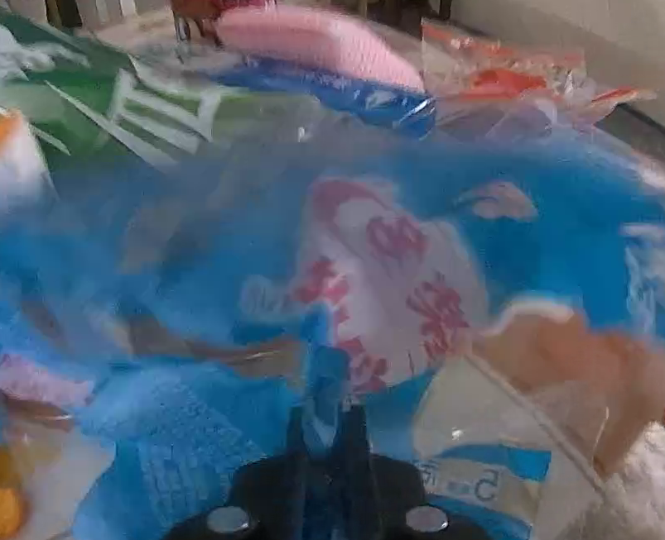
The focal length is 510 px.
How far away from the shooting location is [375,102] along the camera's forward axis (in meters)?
0.239

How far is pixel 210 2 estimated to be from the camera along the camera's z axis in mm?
300

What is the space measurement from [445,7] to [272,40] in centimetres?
162.1

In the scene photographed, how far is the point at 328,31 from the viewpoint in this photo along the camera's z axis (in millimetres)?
255

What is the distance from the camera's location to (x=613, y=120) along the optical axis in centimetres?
132.7

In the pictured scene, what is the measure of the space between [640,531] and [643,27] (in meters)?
1.593

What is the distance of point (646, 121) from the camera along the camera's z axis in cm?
133.7

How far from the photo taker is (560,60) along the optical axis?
332 mm

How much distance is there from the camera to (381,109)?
9.26 inches

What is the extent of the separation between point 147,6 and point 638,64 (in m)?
1.687

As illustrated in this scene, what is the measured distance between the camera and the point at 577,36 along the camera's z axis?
1430mm

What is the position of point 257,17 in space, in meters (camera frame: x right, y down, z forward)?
(-0.044, -0.151, 0.275)

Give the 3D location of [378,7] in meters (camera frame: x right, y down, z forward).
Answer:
(0.148, -0.863, 1.501)

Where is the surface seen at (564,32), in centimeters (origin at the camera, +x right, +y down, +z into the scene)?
(78.6, -82.1, 147.0)

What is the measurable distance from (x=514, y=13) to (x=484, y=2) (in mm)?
152

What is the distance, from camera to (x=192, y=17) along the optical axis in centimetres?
31.0
